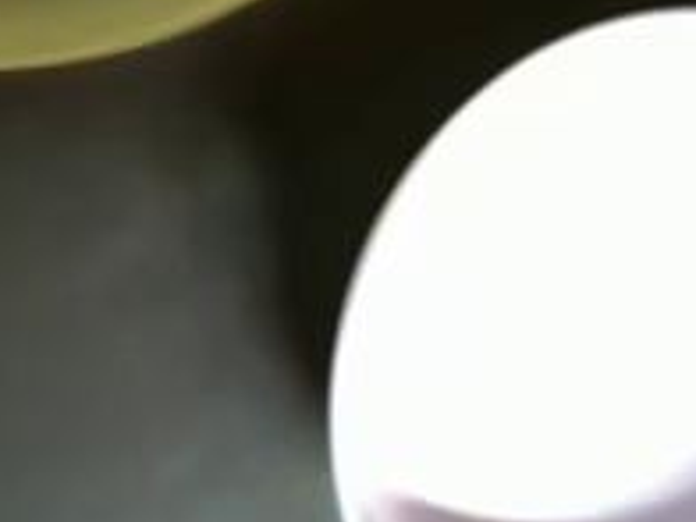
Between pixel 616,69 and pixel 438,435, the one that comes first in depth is pixel 616,69.
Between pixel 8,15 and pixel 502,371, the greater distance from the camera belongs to pixel 502,371.
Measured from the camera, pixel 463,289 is eight inches away.
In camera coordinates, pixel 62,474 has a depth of eight inches.
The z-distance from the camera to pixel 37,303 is eight inches.
